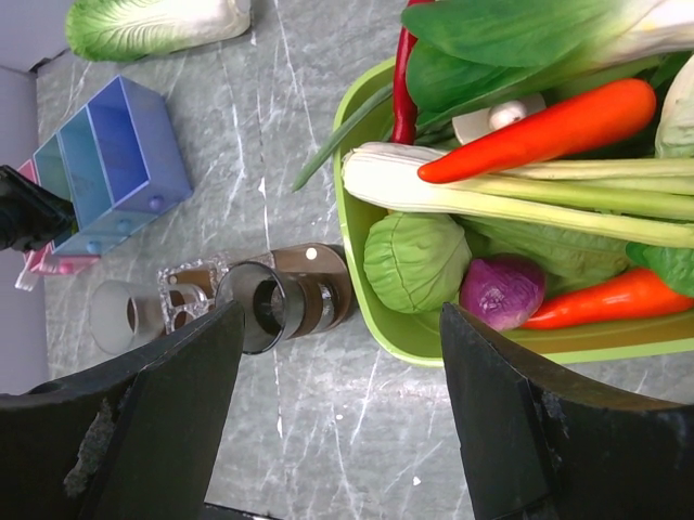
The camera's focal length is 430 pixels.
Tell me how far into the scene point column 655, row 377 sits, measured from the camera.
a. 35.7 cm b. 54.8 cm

a

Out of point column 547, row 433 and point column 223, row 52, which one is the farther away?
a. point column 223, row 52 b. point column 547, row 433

a

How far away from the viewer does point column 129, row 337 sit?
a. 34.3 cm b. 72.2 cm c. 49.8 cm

c

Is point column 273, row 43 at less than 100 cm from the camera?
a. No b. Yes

b

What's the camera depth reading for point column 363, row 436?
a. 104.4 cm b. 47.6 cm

b

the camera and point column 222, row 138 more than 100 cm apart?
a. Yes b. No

b

